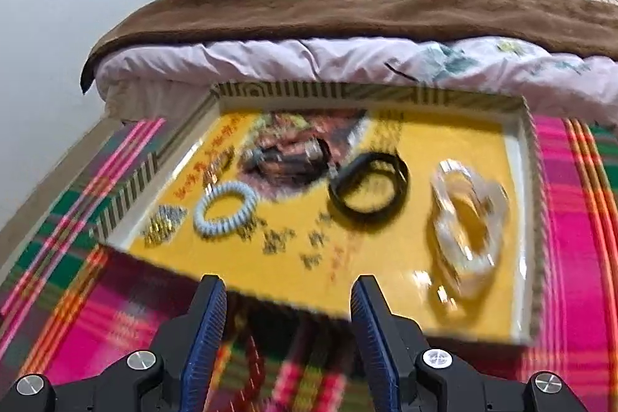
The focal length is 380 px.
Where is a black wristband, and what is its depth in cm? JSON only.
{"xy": [362, 164], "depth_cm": 29.4}
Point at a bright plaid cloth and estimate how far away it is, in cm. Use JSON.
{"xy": [78, 305], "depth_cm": 27.9}
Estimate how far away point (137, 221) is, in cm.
33.2
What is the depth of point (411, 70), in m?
0.538
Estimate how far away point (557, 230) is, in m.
0.227
